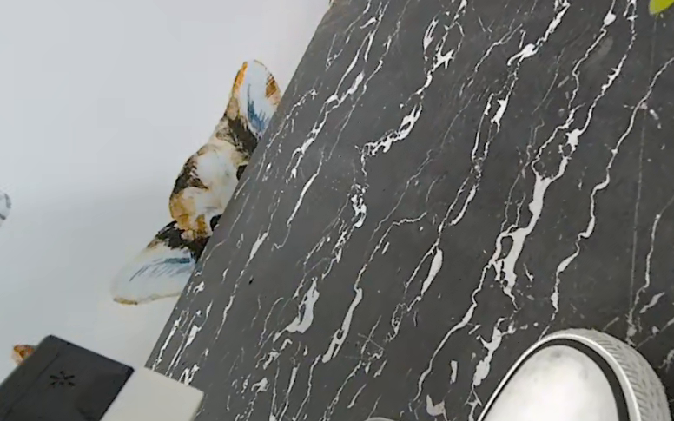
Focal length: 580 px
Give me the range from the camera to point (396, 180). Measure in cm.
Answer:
41.9 centimetres
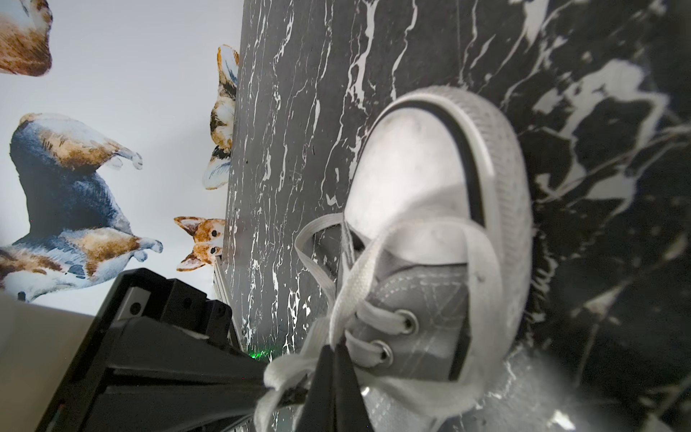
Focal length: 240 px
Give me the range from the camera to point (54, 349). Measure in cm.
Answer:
10.3 centimetres
